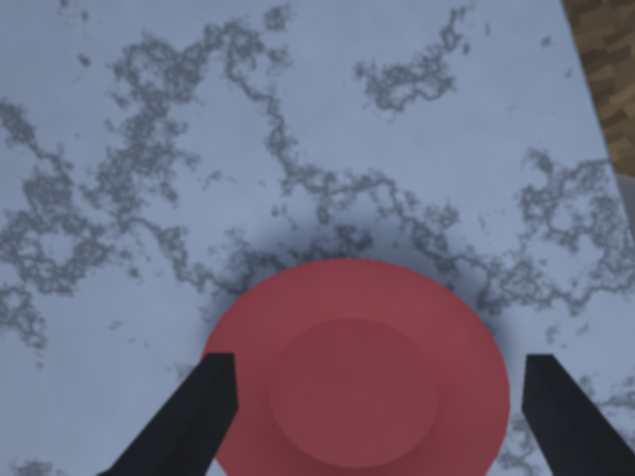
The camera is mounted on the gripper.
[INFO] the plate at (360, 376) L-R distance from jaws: left: 0.4 inches
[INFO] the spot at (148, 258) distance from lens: 9.2 inches
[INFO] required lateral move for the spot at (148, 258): left
